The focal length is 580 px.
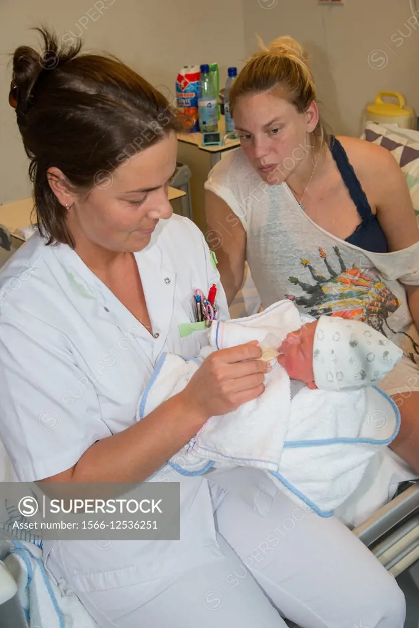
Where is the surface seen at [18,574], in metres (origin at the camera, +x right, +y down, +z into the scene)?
(-0.37, 0.51, 1.12)

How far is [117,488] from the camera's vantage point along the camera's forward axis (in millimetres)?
1145

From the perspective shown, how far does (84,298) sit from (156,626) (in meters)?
0.67

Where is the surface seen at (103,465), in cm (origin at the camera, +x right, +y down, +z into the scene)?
(-20, 29, 111)

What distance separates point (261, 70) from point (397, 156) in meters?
0.80

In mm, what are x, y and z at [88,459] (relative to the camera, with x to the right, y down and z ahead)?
(-234, 281, 1118)

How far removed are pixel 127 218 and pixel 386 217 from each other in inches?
37.0

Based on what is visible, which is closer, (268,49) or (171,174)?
(171,174)

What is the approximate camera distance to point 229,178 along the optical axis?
1.78 metres

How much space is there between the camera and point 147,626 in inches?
44.7

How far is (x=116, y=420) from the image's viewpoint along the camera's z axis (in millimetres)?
1239

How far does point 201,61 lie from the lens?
3.44 metres

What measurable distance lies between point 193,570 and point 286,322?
58 cm

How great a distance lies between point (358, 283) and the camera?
5.72ft

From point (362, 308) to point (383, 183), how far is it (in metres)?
0.38

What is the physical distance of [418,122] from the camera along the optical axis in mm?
2479

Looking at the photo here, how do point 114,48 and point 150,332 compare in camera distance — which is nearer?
point 150,332

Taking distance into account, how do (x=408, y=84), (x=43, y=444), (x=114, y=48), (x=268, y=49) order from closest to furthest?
1. (x=43, y=444)
2. (x=268, y=49)
3. (x=408, y=84)
4. (x=114, y=48)

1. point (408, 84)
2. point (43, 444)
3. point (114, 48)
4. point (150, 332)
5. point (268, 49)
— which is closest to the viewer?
point (43, 444)

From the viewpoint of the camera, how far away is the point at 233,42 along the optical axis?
3.50 meters

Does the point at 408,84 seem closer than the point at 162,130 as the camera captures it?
No

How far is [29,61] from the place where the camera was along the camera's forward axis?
1.08m

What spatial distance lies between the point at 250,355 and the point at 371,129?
154 cm
